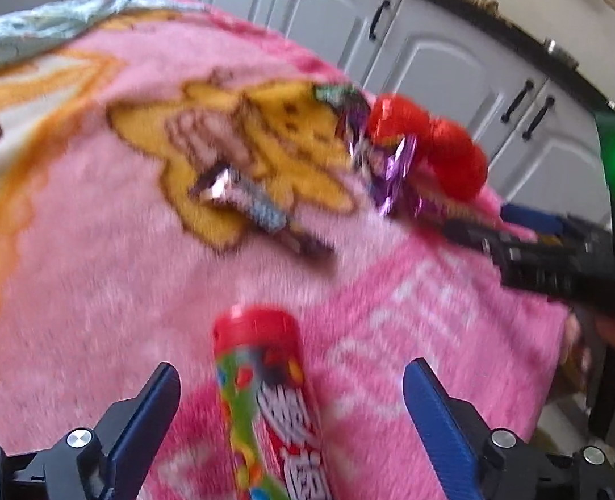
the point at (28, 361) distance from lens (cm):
10.3
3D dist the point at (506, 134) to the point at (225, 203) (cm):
77.0
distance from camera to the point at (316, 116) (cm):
29.5
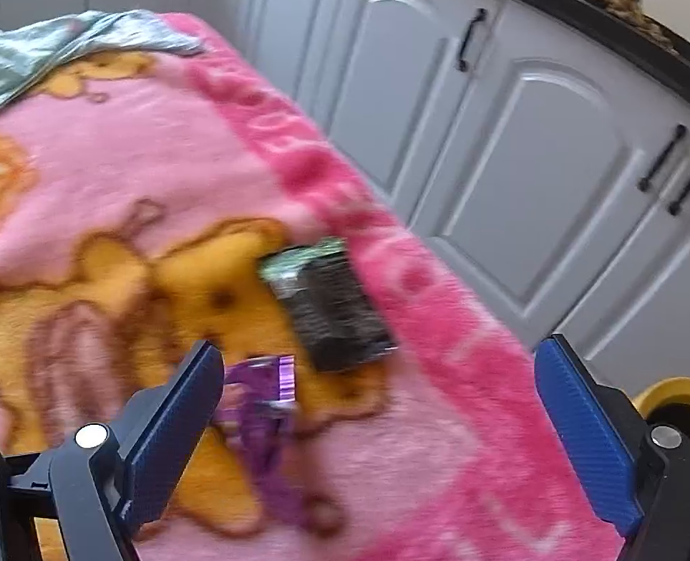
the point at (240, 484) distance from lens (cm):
17.6
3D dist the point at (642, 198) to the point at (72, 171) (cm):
74.1
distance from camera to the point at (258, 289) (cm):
24.3
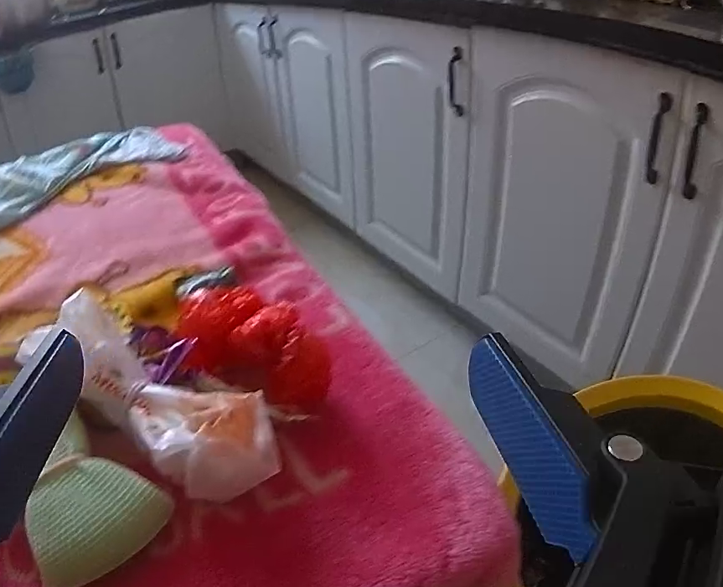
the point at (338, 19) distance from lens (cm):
107.3
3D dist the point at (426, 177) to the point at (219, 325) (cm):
80.7
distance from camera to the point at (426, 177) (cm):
105.7
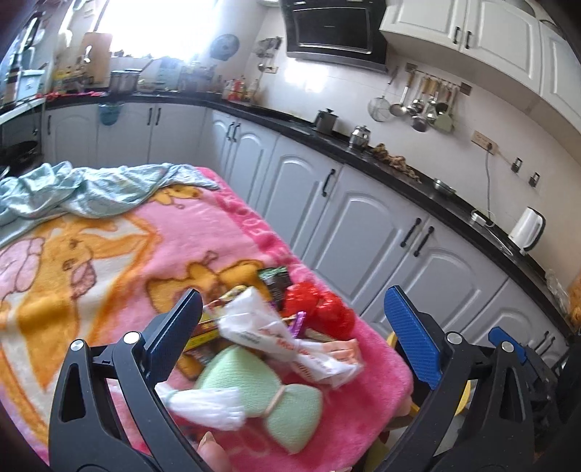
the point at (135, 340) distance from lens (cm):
6.0
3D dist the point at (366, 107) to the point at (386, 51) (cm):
43.0
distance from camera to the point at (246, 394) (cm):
17.1
